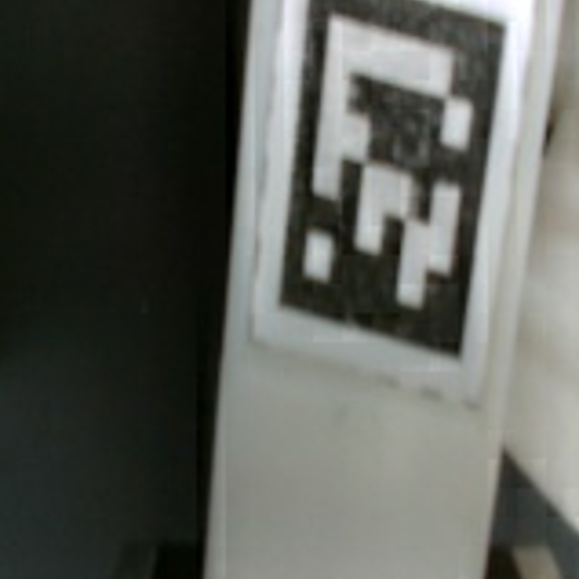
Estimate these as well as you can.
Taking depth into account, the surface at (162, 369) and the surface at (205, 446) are 1.0 centimetres apart.
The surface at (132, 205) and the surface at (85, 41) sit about 1.5 centimetres from each other.
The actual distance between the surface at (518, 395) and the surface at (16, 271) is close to 7.3 centimetres.
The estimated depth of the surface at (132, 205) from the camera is 8.8 centimetres.
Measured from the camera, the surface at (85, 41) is 8.5 centimetres away.
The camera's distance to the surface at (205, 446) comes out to 9.3 centimetres.
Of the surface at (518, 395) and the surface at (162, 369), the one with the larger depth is the surface at (162, 369).
